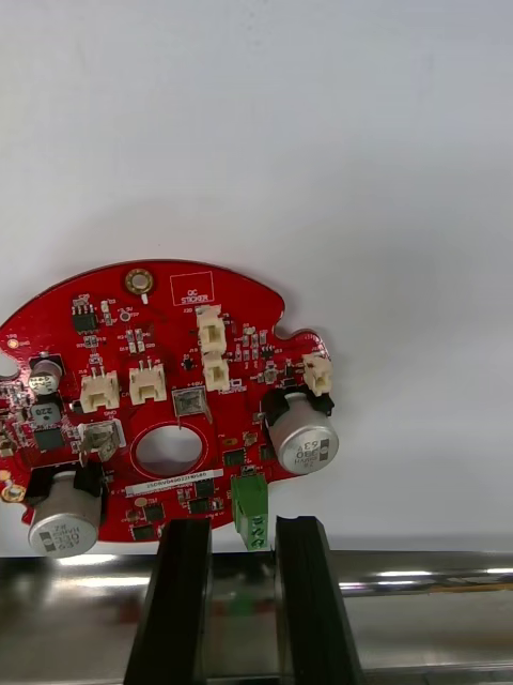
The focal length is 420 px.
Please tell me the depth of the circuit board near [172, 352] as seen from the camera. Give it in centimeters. 10.2 cm
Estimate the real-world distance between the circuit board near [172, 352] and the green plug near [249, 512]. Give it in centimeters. 5.1 cm
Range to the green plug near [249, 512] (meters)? 0.117 m
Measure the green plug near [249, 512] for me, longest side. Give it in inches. 0.9 in
